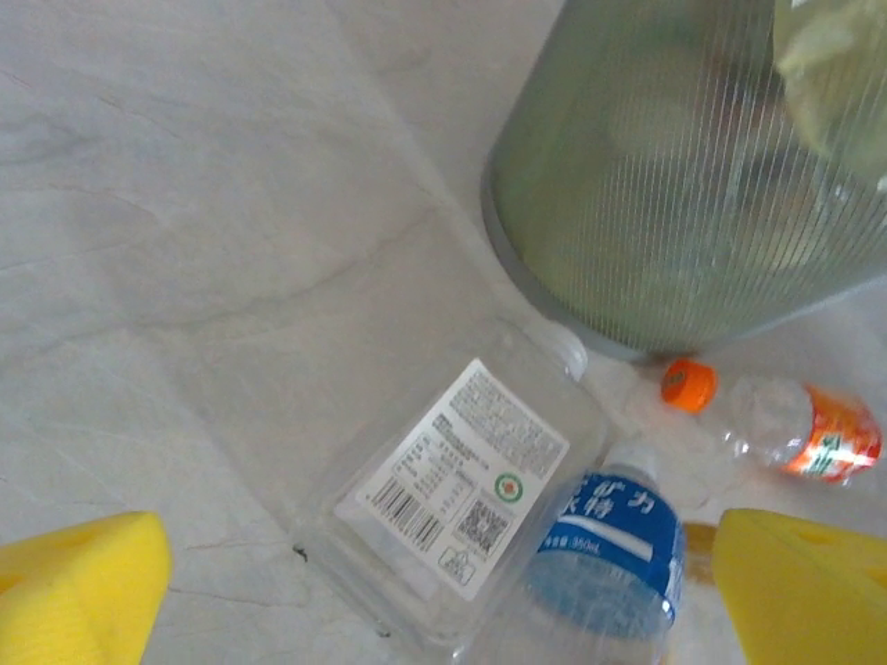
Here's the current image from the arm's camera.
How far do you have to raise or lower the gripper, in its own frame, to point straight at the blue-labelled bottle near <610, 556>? 108 mm down
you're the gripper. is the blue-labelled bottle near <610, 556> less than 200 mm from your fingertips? yes
